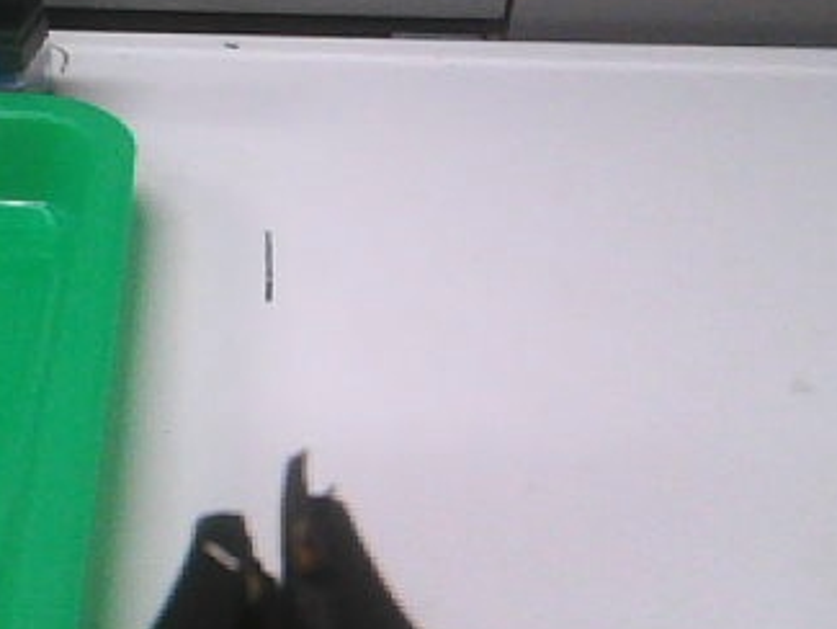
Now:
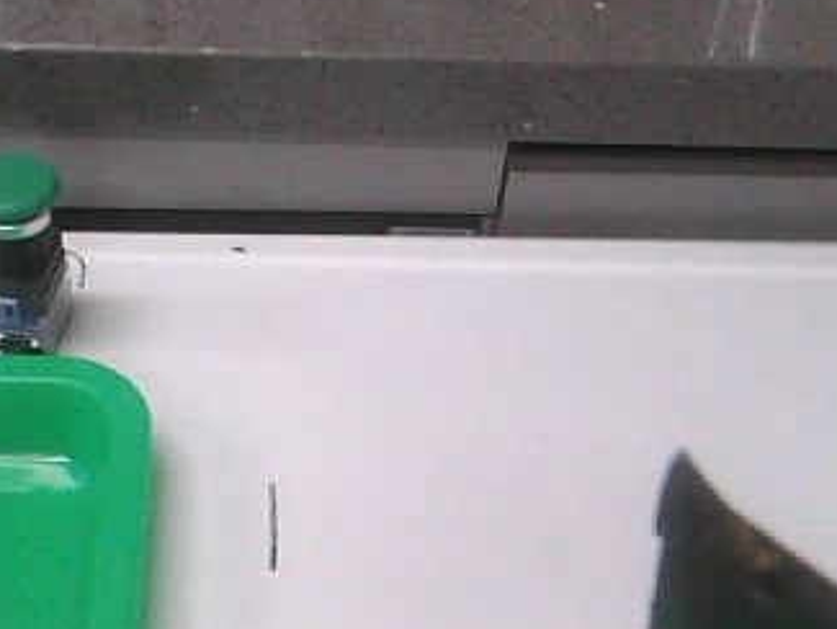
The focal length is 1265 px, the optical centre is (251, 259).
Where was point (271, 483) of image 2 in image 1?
[267, 231]
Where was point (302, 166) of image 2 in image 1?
out of view
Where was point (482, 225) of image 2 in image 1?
[490, 30]
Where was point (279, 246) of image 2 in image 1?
[274, 43]
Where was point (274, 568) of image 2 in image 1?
[269, 300]
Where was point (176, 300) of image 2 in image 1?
[164, 83]
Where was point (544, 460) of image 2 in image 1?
[560, 216]
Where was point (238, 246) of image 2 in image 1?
[232, 43]
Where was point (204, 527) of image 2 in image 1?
[192, 265]
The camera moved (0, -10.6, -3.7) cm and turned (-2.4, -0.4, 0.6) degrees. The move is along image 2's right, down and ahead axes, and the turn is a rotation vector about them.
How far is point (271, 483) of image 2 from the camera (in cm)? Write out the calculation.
Same point in image 1: (267, 231)
Lens distortion: small
With the camera's turn undone = (267, 231) rotated by (2.4, 0.4, -0.6) degrees = (275, 178)
Disparity in y = 178 - 483 = -305 px
Pixels from centre = 178 - 259 = -81 px
Depth = (focal length * move down - pixels from centre * move ahead) / disparity = (1265 * (-10.6) - (-81) * (-3.7)) / (-305) = (-13409 - 299.7) / (-305) = -13708.7 / (-305) = 44.9 cm
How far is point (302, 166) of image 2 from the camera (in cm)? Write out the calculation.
Same point in image 1: out of view, so can't triangulate
Estimated depth: about 55.5 cm
